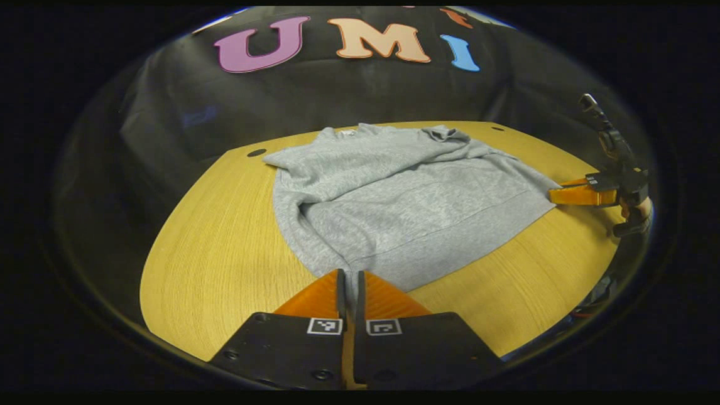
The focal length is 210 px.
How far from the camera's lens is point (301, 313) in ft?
0.267

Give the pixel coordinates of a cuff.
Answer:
[447,134]

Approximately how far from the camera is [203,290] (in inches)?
5.36

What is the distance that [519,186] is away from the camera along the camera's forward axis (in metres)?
0.252

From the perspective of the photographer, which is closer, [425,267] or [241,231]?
[425,267]

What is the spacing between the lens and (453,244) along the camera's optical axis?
0.174 metres

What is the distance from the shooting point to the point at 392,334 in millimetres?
63

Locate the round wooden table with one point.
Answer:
(217, 255)

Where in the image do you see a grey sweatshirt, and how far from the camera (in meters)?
(406, 205), 0.222 meters

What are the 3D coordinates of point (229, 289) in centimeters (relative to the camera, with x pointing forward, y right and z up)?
(14.2, -12.2, -9.3)

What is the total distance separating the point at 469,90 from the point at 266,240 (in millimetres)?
856

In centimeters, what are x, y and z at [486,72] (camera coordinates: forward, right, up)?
(53.7, 53.3, 61.5)

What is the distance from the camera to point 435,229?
18.9 cm

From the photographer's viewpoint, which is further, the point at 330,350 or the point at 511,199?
the point at 511,199

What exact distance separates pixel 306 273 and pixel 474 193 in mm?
231

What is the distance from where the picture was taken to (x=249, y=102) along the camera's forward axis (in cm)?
47.6

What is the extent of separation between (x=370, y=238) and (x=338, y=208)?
60 mm

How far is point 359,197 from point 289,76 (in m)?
0.521

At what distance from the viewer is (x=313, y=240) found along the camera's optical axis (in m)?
0.183

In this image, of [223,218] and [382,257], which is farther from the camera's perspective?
[223,218]
